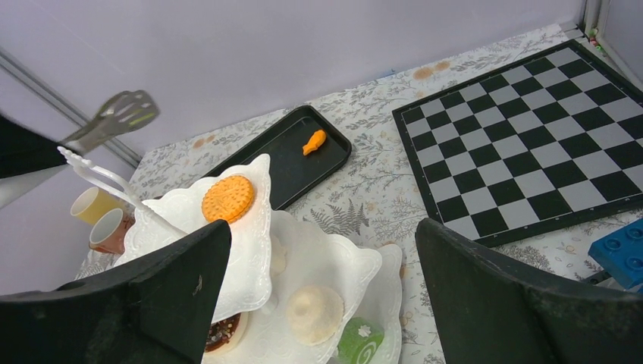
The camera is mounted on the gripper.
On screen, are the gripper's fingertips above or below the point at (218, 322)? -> above
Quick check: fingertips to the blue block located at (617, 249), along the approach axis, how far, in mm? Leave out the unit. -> 26
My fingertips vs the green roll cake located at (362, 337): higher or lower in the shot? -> higher
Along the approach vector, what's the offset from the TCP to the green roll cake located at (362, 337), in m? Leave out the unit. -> 0.025
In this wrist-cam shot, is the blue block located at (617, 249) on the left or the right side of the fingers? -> right
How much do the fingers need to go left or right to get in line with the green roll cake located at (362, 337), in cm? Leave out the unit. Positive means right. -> 4.5
